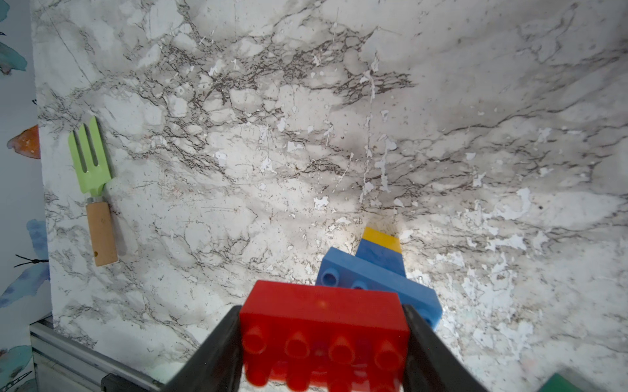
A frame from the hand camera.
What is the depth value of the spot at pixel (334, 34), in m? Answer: Roughly 0.202 m.
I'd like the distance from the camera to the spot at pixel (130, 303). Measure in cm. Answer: That's 32.2 cm.
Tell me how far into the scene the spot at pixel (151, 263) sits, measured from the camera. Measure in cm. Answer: Roughly 30.0 cm.
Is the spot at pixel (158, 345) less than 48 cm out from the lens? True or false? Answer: True.
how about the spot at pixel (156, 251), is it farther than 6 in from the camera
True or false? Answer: True.
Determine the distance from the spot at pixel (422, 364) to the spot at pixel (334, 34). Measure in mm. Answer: About 230 mm.
